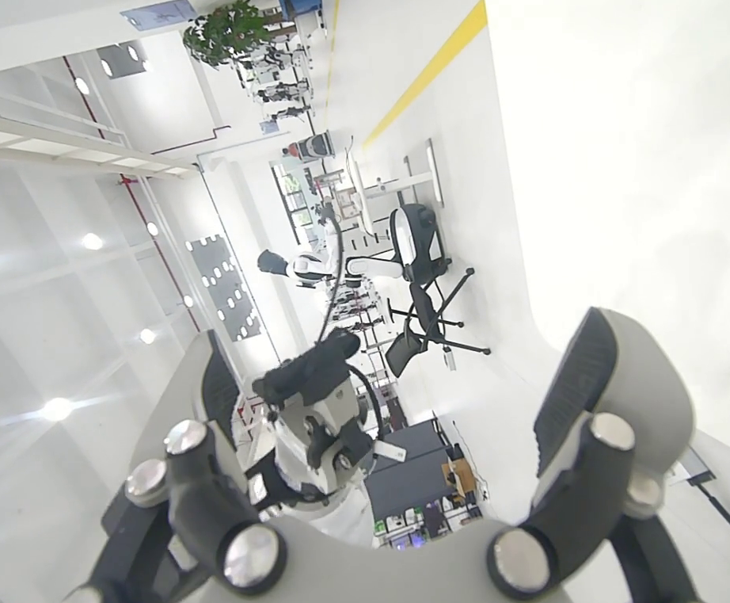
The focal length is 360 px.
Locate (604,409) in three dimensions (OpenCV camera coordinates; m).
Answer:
(0.053, 0.024, 0.074)

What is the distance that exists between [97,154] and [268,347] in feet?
13.448

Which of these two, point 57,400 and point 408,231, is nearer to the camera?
point 408,231

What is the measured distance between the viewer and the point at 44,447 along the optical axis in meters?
3.898

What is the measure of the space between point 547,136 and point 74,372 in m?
5.604

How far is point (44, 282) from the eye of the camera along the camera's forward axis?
14.993ft

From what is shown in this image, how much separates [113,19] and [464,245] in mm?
4961

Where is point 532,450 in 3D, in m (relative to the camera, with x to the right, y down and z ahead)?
(1.162, 1.029, 2.324)

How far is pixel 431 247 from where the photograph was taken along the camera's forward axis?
9.749 ft

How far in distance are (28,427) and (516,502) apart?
15.936 ft

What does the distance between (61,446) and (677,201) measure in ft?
17.730

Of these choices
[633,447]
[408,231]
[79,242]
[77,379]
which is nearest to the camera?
[633,447]

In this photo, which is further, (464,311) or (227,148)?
(227,148)

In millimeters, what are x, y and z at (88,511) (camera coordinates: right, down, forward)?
(-2978, 2285, 4028)

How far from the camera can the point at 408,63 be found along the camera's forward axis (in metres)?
2.474

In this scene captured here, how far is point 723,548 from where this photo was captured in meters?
1.036

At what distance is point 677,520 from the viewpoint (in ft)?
3.920

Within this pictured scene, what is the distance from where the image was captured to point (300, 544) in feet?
0.194

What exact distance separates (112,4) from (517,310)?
211.51 inches

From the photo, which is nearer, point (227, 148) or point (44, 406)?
point (44, 406)

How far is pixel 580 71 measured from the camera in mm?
297

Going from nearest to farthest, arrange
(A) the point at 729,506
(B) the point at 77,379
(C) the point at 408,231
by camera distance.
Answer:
(A) the point at 729,506 < (C) the point at 408,231 < (B) the point at 77,379

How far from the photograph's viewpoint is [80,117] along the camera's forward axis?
576.8 centimetres
